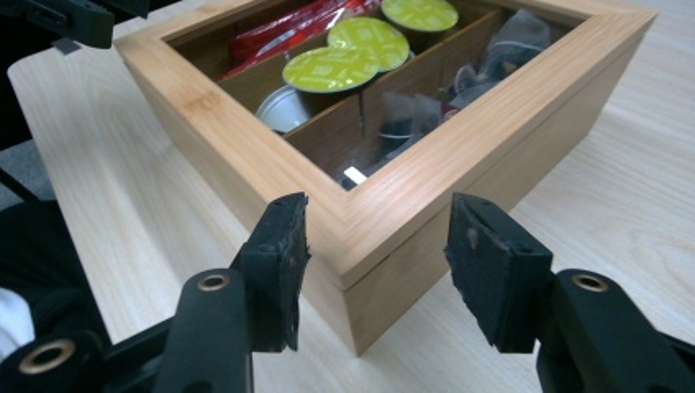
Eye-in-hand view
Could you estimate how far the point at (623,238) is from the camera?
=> 8.0 in
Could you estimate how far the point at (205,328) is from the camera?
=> 2.2 in
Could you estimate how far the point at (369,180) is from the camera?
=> 5.2 in
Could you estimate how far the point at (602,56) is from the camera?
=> 6.8 in
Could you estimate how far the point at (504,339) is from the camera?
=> 2.9 in
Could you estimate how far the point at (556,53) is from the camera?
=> 6.9 in
